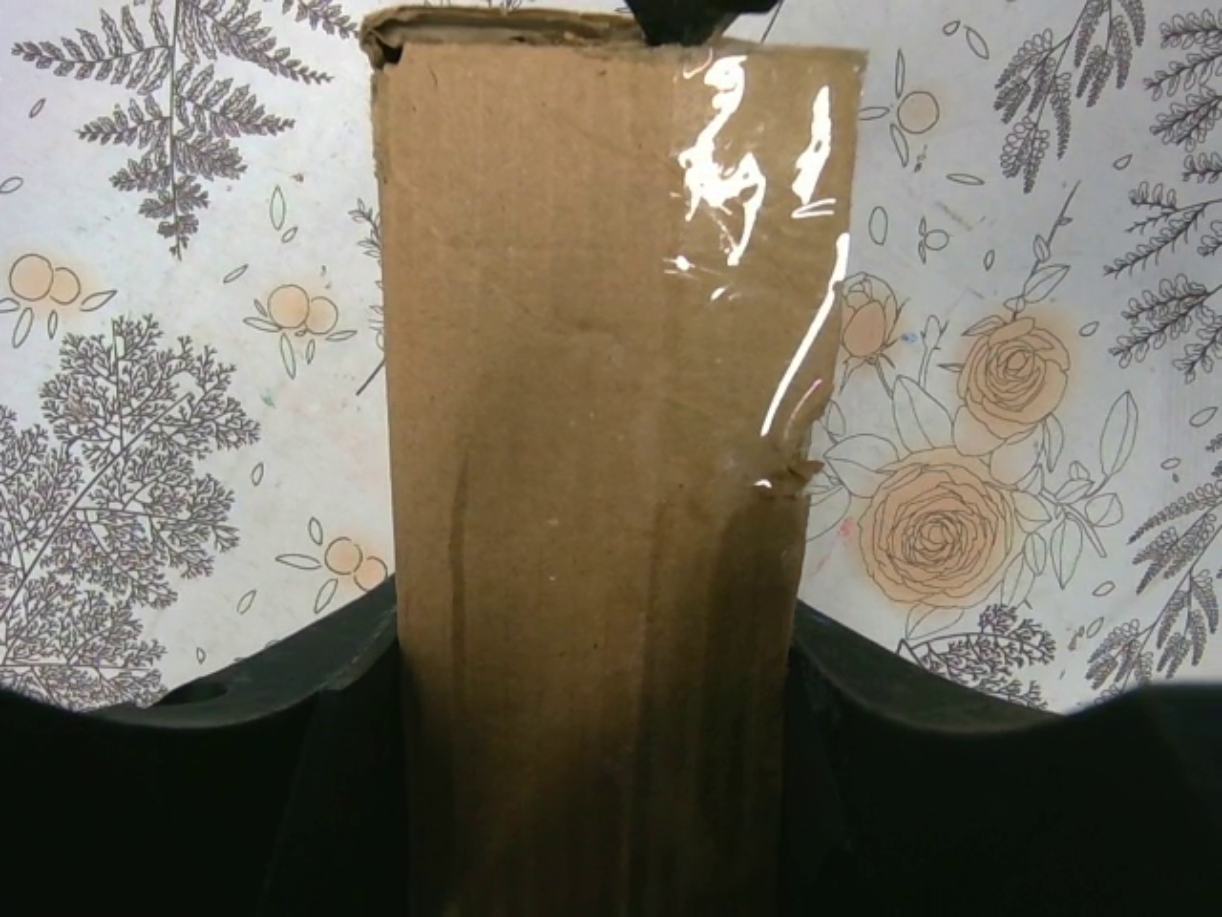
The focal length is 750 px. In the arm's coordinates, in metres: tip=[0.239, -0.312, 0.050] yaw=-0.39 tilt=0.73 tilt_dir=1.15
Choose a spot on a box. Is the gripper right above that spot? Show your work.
Box: pixel (594, 478)
Spot straight below the gripper: (589, 555)
Offset right in the picture ≈ 0.000 m
Offset up in the picture ≈ 0.026 m
Picture right, in the arm's axes = (cos(yaw), sin(yaw)) = (cos(-0.39), sin(-0.39)) = (0.925, -0.380)
Picture up, in the arm's axes = (-sin(yaw), cos(yaw)) = (0.380, 0.925)
Move = offset right * picture right + offset up * picture up = 0.000 * (0.925, -0.380) + 0.026 * (0.380, 0.925) = (0.010, 0.024) m
New position = tip + move = (0.239, -0.312) + (0.010, 0.024) = (0.249, -0.288) m
Length of the move = sqrt(0.010^2 + 0.024^2) = 0.026 m
Lined up (within 0.02 m)? 0.026 >= 0.02, so no
